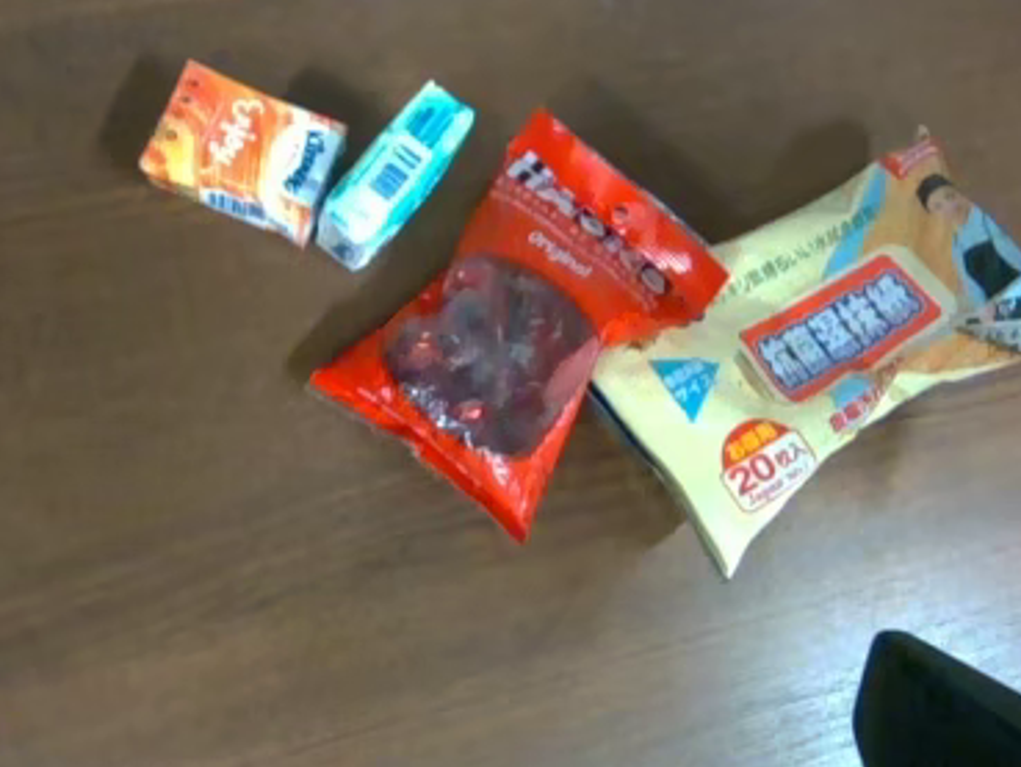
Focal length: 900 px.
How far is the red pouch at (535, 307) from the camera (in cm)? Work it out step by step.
Real size ≈ 15.0 cm
Opposite edges: (419, 456), (631, 186)
Size in pixels = √((631 − 419)² + (456 − 186)²) = 343 px
Depth = focal length × real size / size in pixels = 900 × 15.0 / 343 = 39.4 cm
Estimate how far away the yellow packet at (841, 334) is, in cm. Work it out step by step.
Real size ≈ 18.7 cm
Opposite edges: (648, 458), (1003, 232)
Size in pixels = √((1003 − 648)² + (458 − 232)²) = 421 px
Depth = focal length × real size / size in pixels = 900 × 18.7 / 421 = 40.0 cm
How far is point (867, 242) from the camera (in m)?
0.42
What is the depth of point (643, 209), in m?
0.39
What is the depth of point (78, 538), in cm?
37.5
